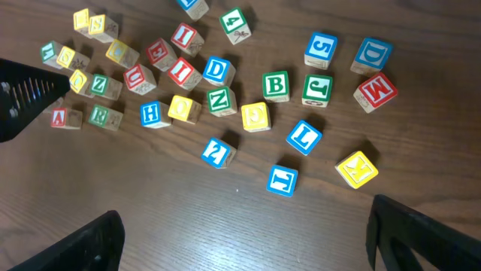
To line the blue-lettered cube seen at <304, 136> up with the gripper, the robot's other arm would have to move it in this image to the left.
In image coordinates, the yellow cube seen at <256, 117> lies on the following side of the gripper: right.
